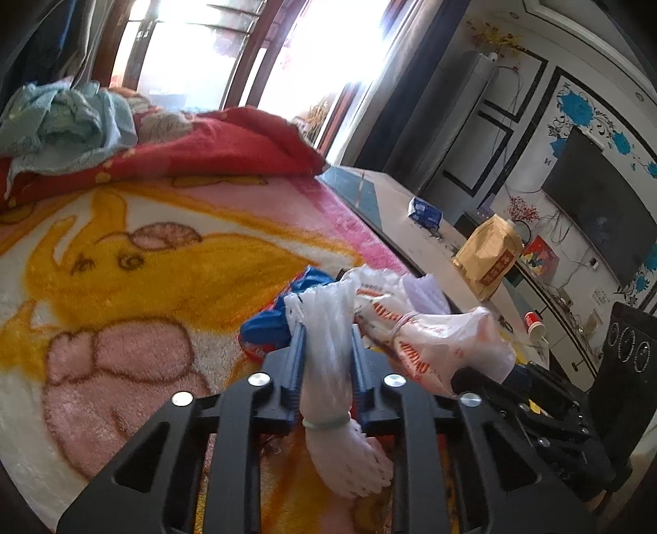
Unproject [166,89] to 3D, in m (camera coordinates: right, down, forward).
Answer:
(-0.874, -0.985, 0.898)

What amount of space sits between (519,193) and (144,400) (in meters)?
2.515

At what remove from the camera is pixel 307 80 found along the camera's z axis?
1979 mm

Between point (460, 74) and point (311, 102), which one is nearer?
point (460, 74)

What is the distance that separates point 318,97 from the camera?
228.1 cm

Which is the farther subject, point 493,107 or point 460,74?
point 493,107

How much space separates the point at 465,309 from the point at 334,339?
67.0 centimetres

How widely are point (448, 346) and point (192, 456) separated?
13.5 centimetres

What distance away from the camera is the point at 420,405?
2.58 inches

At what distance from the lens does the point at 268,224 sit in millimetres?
315

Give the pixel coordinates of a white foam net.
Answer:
(328, 353)

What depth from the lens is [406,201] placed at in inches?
46.46

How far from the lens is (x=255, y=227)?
0.981 ft

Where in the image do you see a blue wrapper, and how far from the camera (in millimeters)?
(267, 324), 158 millimeters

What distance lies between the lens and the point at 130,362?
0.423 ft

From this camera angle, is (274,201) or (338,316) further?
(274,201)

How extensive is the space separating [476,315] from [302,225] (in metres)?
0.266

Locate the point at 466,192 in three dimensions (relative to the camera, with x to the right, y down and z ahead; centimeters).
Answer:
(133.5, -74.3, 206.7)

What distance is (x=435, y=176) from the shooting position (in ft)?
7.148
